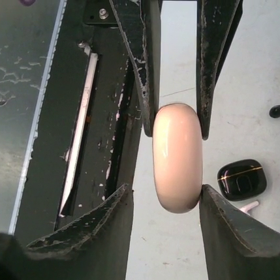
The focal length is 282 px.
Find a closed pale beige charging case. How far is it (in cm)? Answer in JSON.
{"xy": [177, 157], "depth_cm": 12.3}
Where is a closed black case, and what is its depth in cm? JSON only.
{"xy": [240, 178], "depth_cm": 31.7}
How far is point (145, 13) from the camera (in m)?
0.11
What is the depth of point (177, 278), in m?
0.33
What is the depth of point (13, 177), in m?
0.39
